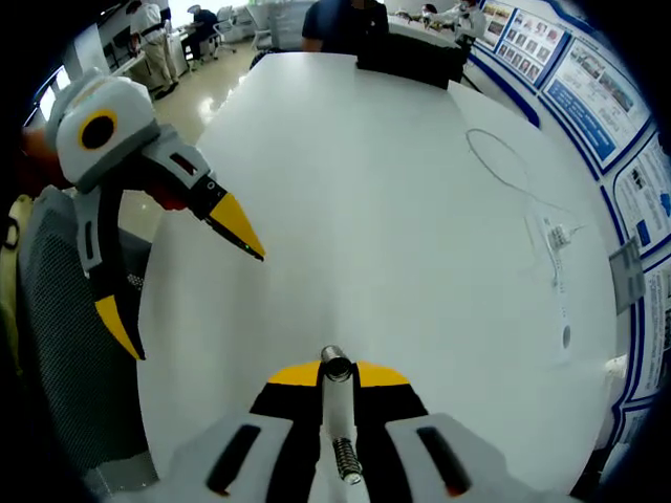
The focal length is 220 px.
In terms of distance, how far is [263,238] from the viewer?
199 millimetres

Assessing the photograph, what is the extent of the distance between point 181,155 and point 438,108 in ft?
1.435

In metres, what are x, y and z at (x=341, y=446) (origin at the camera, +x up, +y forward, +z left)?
(-0.155, 0.132, -0.001)

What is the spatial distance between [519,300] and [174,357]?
15.32 inches

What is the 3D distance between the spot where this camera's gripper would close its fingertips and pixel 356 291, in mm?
74

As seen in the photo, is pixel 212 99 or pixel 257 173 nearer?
pixel 257 173

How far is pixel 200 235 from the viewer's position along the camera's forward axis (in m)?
0.193

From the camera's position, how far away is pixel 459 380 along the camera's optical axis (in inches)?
6.70

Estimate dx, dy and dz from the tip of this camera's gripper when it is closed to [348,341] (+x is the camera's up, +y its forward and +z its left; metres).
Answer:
(-0.008, 0.051, -0.004)

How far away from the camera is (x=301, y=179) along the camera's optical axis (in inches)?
8.93

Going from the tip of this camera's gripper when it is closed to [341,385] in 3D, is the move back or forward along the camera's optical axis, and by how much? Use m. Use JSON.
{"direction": "forward", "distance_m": 0.037}

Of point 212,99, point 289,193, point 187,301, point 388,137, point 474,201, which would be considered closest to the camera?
point 187,301

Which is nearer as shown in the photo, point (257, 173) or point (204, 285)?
point (204, 285)

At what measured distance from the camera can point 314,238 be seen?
20.5cm

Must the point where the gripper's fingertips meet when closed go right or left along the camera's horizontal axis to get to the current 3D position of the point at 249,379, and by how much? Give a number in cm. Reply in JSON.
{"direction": "left", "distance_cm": 8.0}

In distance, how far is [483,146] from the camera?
307mm

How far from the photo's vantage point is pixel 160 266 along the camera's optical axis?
0.577ft

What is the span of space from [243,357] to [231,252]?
97mm

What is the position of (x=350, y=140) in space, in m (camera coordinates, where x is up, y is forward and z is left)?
(0.152, 0.257, -0.014)

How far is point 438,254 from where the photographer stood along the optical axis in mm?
214

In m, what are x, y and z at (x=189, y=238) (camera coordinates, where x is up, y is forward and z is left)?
(0.021, 0.190, 0.155)

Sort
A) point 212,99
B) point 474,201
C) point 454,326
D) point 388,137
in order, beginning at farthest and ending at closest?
point 212,99
point 388,137
point 474,201
point 454,326

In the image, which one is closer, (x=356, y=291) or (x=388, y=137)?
(x=356, y=291)

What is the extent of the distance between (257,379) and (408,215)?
0.217 meters

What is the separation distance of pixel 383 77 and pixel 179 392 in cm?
61.6

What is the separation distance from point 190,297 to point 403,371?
0.675ft

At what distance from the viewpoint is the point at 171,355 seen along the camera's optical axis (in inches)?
5.85
